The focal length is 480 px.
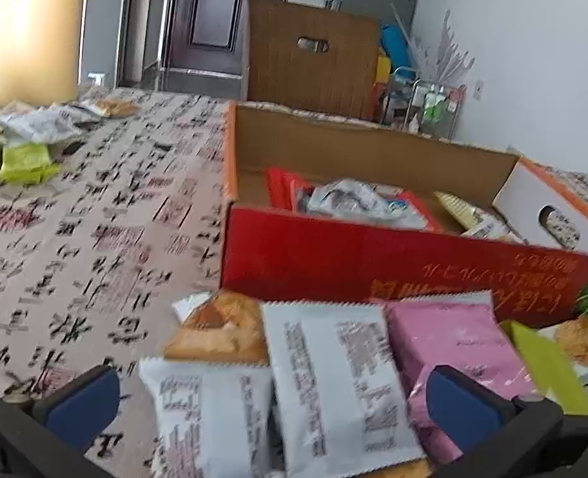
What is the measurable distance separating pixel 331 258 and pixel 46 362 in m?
0.163

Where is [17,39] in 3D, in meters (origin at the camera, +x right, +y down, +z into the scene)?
(-0.356, -0.263, 0.512)

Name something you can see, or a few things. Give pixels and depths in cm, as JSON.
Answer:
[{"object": "tall yellow thermos", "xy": [37, 2], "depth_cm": 50.0}, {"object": "red cardboard box", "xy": [407, 266], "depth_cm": 27.8}, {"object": "patterned tablecloth", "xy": [19, 260], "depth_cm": 28.3}]

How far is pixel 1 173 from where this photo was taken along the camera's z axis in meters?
0.355

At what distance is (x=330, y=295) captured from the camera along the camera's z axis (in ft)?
0.929

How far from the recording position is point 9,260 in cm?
28.2

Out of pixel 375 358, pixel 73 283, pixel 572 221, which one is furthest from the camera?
pixel 572 221

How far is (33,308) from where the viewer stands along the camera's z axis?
24.8 cm

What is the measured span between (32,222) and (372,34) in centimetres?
118.4

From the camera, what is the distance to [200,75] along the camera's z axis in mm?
4440

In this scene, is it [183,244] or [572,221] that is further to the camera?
[572,221]

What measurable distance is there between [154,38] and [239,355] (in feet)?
14.909

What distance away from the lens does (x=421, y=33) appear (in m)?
2.726

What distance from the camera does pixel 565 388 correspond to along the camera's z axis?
0.218 m

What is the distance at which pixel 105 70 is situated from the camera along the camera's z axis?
9.772ft

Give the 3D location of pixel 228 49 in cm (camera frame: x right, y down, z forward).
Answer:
(-63.9, -189.6, 453.1)

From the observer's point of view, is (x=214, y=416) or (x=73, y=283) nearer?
(x=214, y=416)

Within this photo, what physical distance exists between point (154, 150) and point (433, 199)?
0.305m
